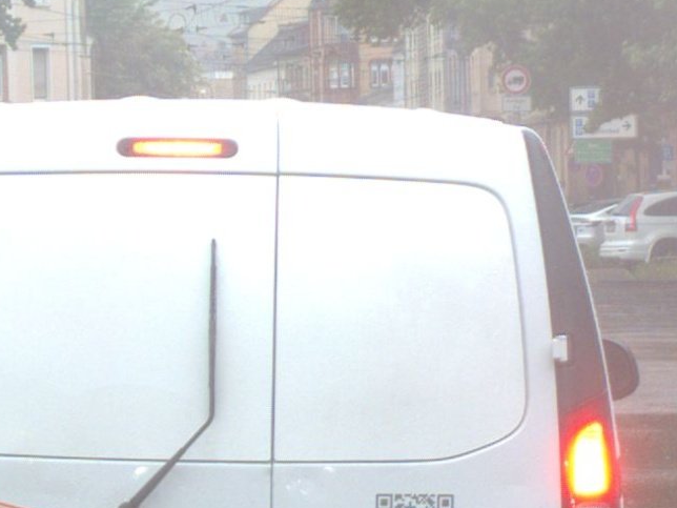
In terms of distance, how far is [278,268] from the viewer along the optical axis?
689 centimetres

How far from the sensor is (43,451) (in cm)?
685

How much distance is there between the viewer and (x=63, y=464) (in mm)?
6872

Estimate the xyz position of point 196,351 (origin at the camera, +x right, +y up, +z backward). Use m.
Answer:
(-0.27, -0.19, -6.85)

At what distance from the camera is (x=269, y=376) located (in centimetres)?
684

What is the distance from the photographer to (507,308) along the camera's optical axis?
688 cm

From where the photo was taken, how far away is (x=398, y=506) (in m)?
6.82

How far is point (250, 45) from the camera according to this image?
6856mm

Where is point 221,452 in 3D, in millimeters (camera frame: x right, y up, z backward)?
(-222, -375, -6835)

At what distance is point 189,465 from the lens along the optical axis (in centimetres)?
684

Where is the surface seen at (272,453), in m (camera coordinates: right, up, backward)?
(-0.13, -0.38, -6.83)

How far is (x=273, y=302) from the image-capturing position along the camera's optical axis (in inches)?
270
